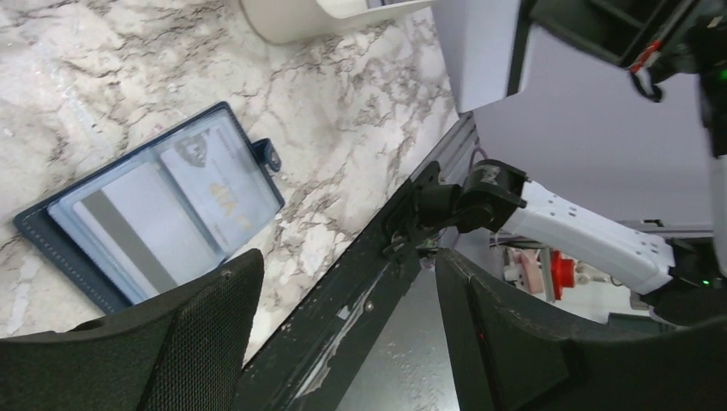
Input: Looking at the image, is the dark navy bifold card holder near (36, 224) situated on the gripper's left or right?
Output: left
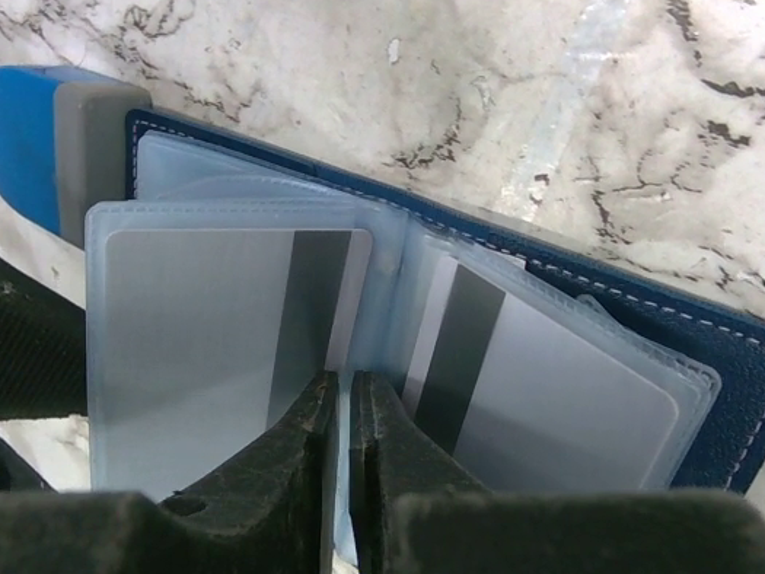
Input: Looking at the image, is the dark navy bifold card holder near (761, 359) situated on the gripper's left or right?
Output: right
